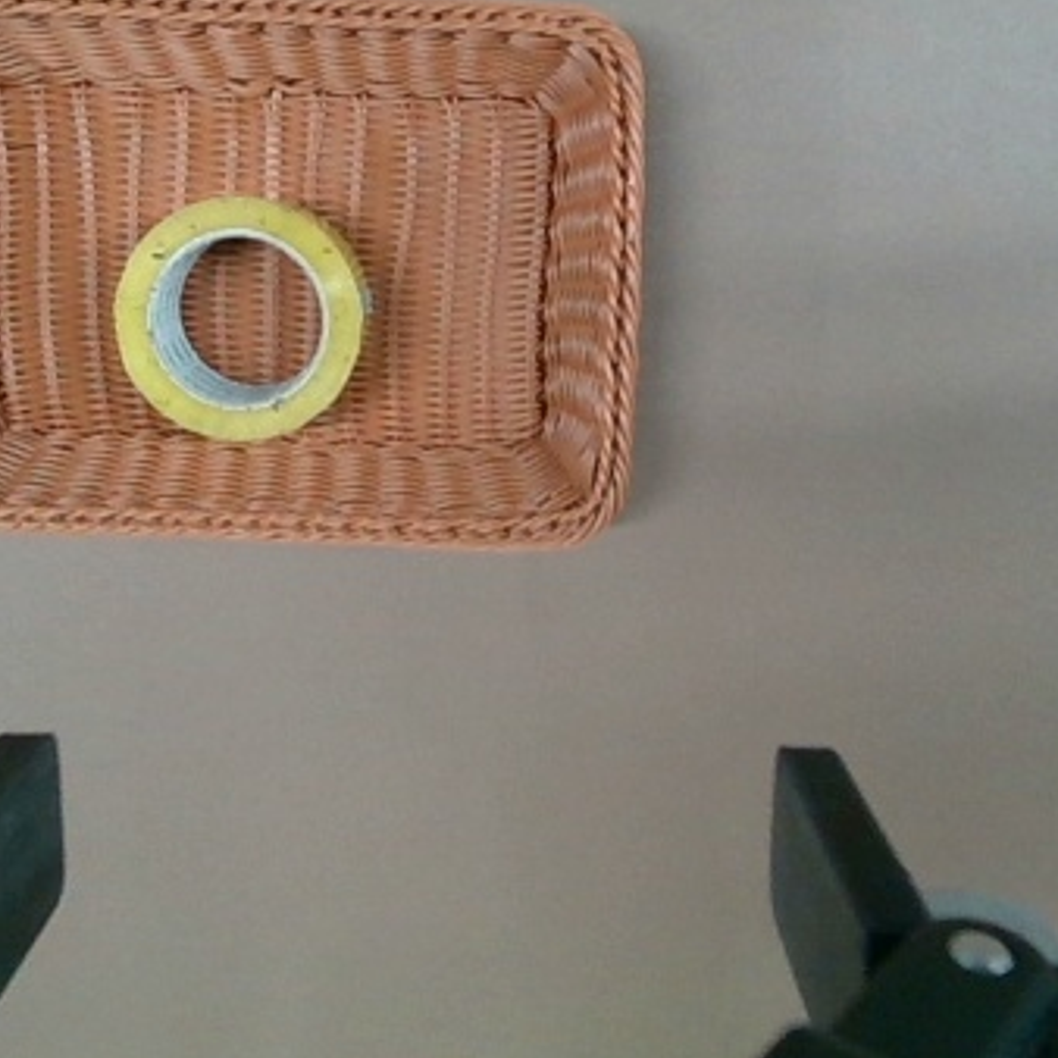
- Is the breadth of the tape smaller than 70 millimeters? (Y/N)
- N.
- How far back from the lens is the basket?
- 535 millimeters.
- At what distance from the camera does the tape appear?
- 559 millimeters.
